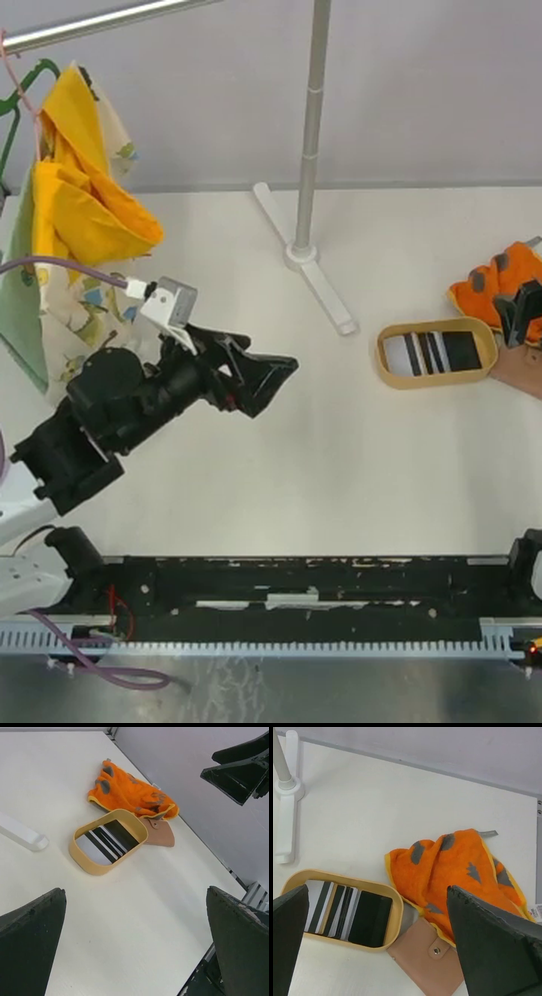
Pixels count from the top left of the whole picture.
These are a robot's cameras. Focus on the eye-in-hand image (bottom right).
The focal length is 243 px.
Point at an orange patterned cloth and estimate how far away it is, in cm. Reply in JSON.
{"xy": [451, 867], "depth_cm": 39.8}
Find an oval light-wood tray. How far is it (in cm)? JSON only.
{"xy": [398, 917], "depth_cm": 38.5}
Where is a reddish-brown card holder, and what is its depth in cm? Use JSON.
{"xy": [428, 962], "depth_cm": 34.9}
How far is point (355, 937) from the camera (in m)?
0.367
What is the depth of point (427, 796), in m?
0.530
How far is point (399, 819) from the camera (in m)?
0.498
